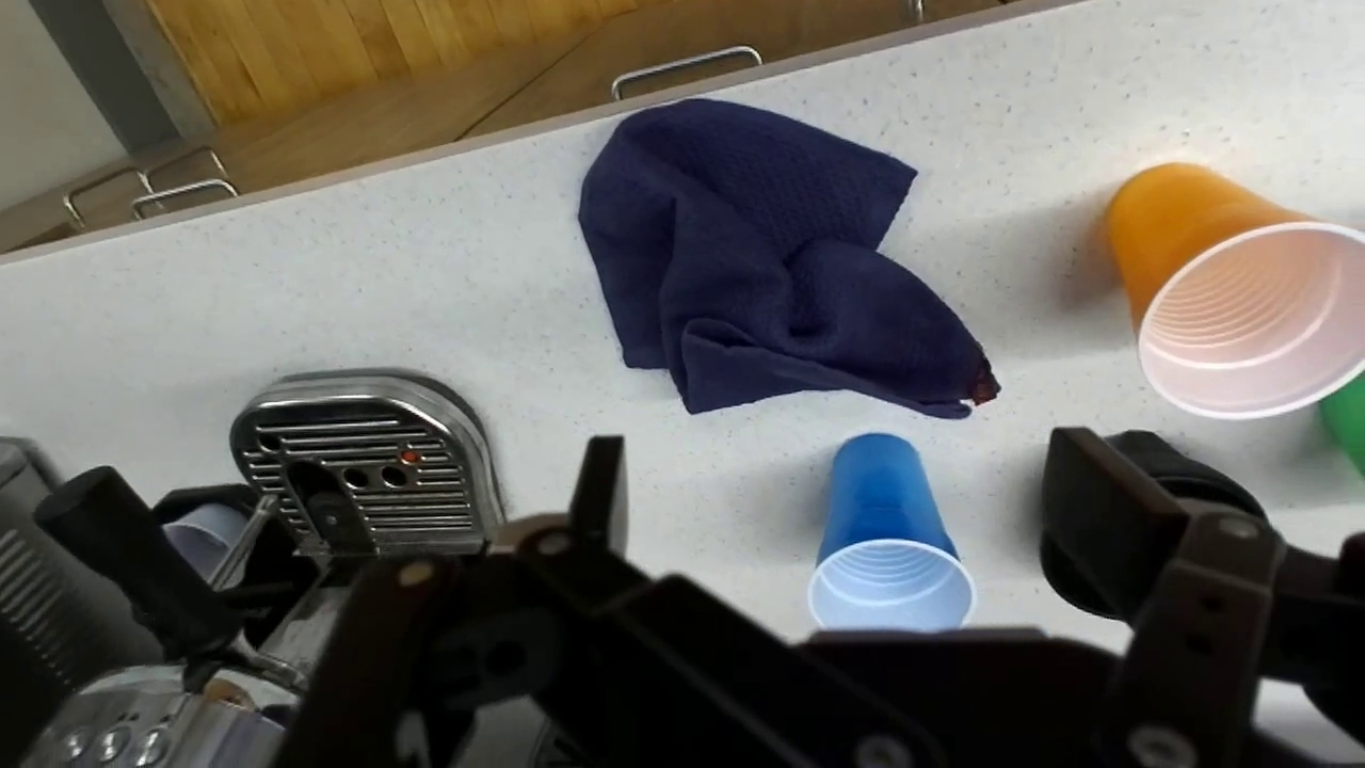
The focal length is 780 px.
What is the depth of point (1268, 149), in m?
0.387
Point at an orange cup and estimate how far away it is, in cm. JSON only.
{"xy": [1194, 224], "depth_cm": 33.5}
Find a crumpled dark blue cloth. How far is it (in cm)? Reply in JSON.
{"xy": [747, 256], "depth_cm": 42.5}
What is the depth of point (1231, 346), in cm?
37.7
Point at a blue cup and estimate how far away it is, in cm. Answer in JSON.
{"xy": [882, 496], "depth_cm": 45.5}
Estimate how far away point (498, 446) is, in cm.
58.9
